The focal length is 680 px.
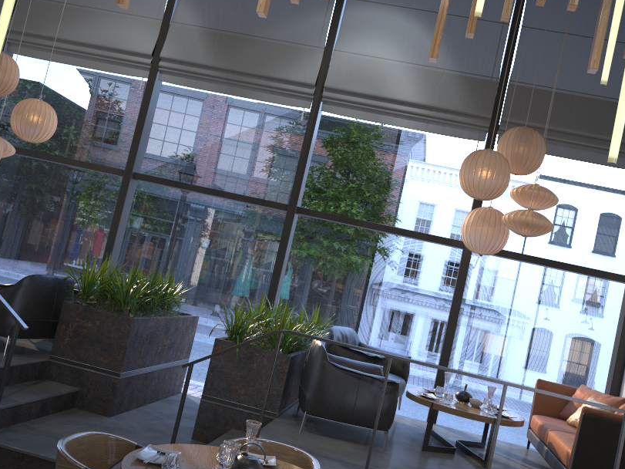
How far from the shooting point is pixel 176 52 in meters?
8.36

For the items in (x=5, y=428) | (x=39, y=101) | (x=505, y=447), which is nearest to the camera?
(x=5, y=428)

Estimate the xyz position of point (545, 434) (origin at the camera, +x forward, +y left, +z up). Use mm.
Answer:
(6259, -2157, -1853)

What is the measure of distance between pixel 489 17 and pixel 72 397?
6.01m

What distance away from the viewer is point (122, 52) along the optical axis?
8516mm

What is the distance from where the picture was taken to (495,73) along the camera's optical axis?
25.5ft

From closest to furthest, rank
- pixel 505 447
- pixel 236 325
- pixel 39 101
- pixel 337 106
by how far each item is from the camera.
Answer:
pixel 236 325 → pixel 505 447 → pixel 39 101 → pixel 337 106

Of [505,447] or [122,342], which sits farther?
[505,447]

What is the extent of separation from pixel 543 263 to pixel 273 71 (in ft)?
12.6

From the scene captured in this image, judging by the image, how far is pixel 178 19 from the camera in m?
8.46

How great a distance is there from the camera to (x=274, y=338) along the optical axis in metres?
6.14

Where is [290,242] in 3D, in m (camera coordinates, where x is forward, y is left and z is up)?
(8.03, 0.26, -0.10)

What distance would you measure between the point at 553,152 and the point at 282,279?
341 centimetres

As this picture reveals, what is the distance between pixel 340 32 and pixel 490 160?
294 cm

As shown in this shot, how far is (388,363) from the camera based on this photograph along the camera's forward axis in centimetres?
451

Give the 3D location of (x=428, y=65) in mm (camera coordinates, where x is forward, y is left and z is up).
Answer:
(7902, -1343, 1955)

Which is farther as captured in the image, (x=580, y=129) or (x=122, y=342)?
(x=580, y=129)

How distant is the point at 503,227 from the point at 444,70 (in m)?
2.28

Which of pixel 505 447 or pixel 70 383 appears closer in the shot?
pixel 70 383

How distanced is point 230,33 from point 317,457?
540 cm

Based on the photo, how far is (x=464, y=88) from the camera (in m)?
7.79

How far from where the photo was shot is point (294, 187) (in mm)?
7986

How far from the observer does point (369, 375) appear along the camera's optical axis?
217 inches
